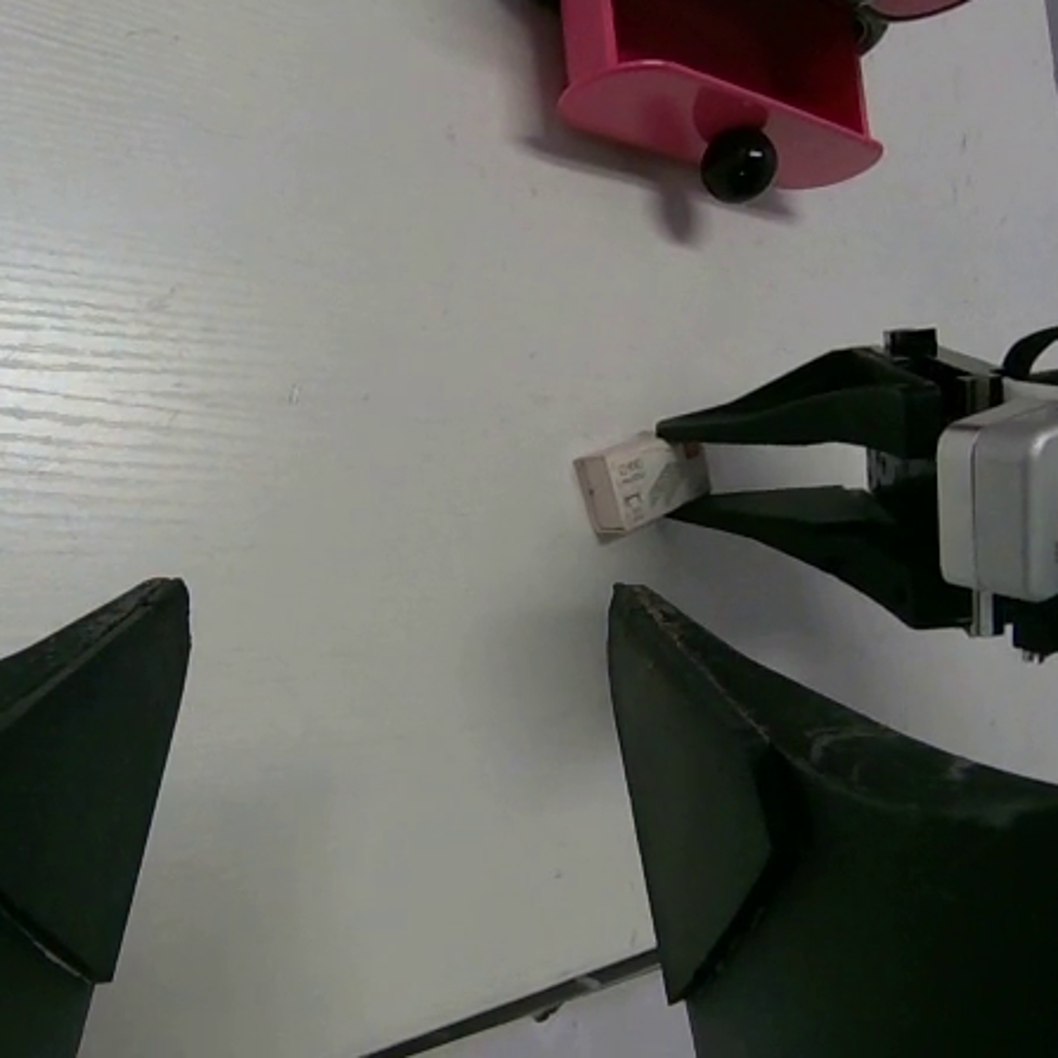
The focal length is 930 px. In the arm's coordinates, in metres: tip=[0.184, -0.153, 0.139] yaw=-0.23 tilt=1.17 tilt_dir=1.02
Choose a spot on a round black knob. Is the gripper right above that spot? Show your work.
Round black knob: at (742, 157)
Where the gripper would land: (125, 628)
Offset right in the picture: about 0.218 m
Offset up in the picture: about 0.193 m
Picture right, in the arm's axes = (cos(yaw), sin(yaw)) = (cos(-0.23), sin(-0.23)) = (0.974, -0.228)
Picture up, in the arm's axes = (-sin(yaw), cos(yaw)) = (0.228, 0.974)
Move = offset right * picture right + offset up * picture up = 0.218 * (0.974, -0.228) + 0.193 * (0.228, 0.974) = (0.256, 0.138) m
New position = tip + move = (0.184, -0.153) + (0.256, 0.138) = (0.440, -0.015) m
Length of the move = sqrt(0.256^2 + 0.138^2) = 0.291 m
Lined up (within 0.02 m)? 0.291 >= 0.02, so no
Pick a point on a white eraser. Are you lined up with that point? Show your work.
White eraser: at (637, 479)
Where the gripper would land: (125, 628)
Offset right in the picture: about 0.184 m
Offset up in the picture: about 0.062 m
Picture right, in the arm's axes = (cos(yaw), sin(yaw)) = (cos(-0.23), sin(-0.23)) = (0.974, -0.228)
Picture up, in the arm's axes = (-sin(yaw), cos(yaw)) = (0.228, 0.974)
Move = offset right * picture right + offset up * picture up = 0.184 * (0.974, -0.228) + 0.062 * (0.228, 0.974) = (0.193, 0.018) m
New position = tip + move = (0.184, -0.153) + (0.193, 0.018) = (0.377, -0.135) m
Length of the move = sqrt(0.193^2 + 0.018^2) = 0.194 m
Lined up (within 0.02 m)? 0.194 >= 0.02, so no
